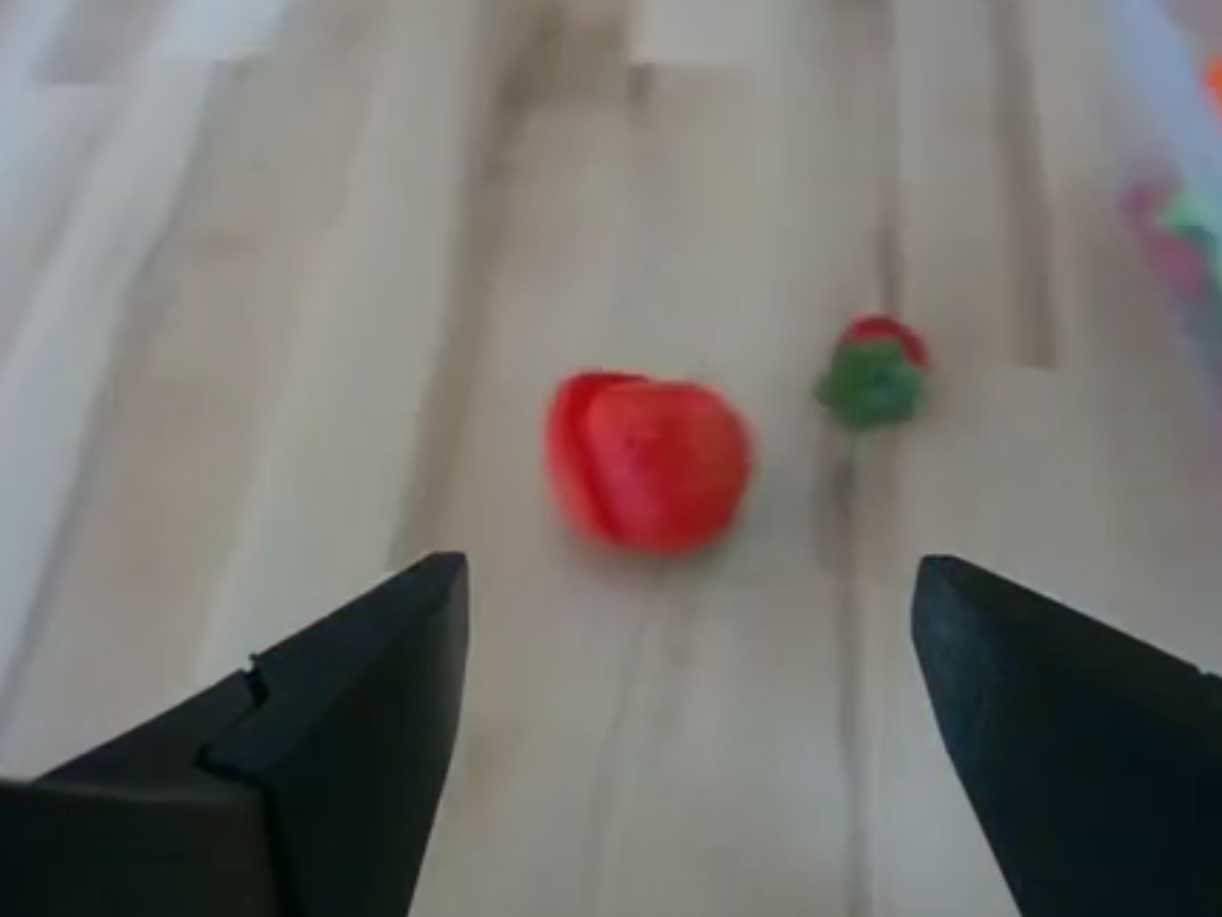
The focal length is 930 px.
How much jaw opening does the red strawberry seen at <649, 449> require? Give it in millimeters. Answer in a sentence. Measured across, the red strawberry seen at <649, 449> comes to 49 millimeters.
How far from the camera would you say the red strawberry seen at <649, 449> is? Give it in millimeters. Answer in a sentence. The depth of the red strawberry seen at <649, 449> is 210 millimeters.
